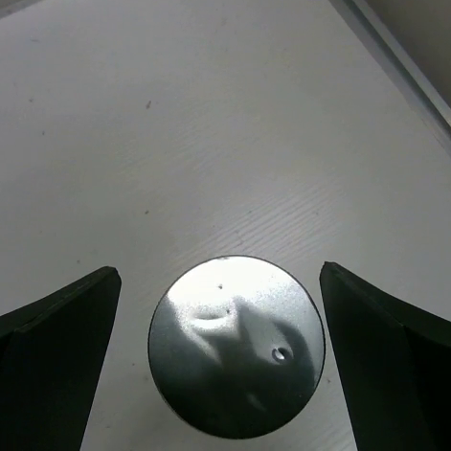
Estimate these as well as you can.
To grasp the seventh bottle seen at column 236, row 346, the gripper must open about 5.7 cm.
